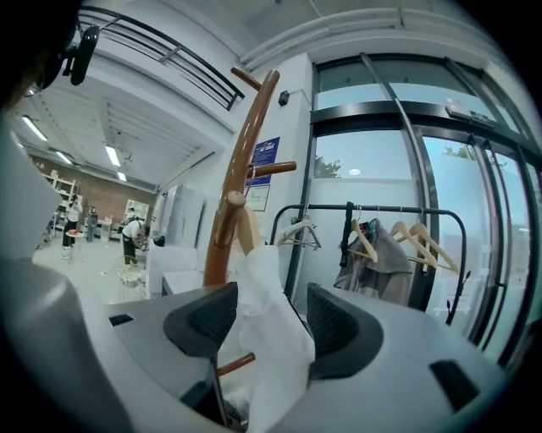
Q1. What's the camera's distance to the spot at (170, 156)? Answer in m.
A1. About 2.291 m

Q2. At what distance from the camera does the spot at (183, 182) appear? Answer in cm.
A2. About 242.7 cm

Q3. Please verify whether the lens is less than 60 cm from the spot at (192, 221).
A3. No

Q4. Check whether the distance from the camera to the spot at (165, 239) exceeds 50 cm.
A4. Yes

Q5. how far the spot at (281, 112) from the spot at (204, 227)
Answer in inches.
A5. About 60.2 in

